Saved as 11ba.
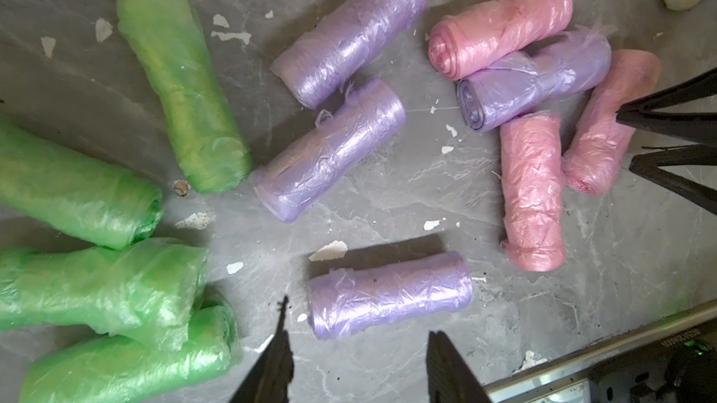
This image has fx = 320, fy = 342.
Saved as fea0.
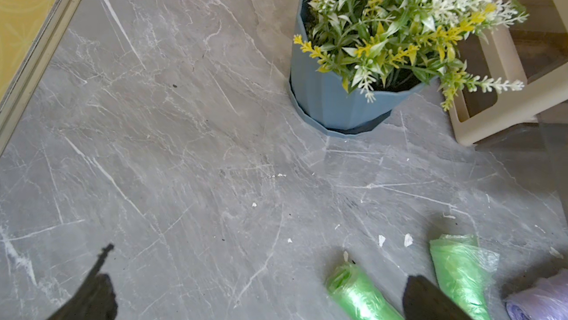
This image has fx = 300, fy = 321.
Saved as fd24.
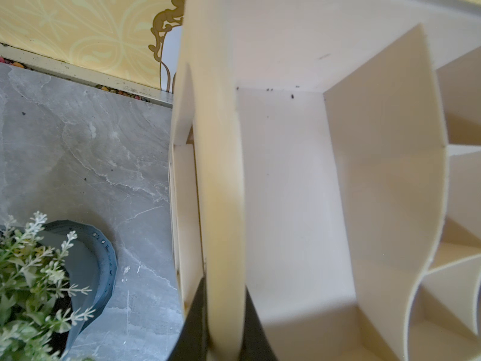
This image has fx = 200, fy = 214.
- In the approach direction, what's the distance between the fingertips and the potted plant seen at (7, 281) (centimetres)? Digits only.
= 3.0
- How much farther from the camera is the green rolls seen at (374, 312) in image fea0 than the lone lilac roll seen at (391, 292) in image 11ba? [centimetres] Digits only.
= 5.9
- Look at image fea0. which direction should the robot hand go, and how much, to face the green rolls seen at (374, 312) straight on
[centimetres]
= 10.4 to the right, 16.6 down
